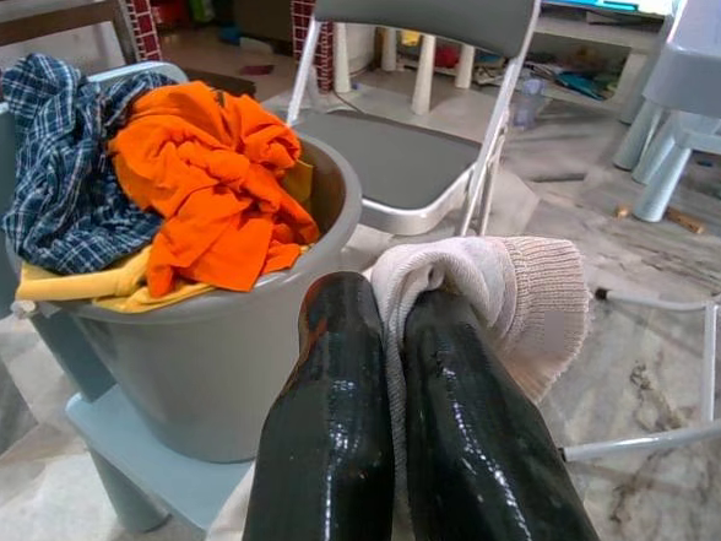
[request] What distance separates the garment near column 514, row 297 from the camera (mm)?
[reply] Approximately 96 mm.
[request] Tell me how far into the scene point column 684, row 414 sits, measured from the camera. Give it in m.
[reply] Approximately 0.984 m.
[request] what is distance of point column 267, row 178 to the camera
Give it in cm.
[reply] Approximately 43.9 cm.
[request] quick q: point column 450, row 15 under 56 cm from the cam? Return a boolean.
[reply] False
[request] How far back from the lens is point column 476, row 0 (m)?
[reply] Approximately 0.870 m.
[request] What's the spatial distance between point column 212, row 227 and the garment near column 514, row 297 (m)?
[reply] Approximately 0.312 m.
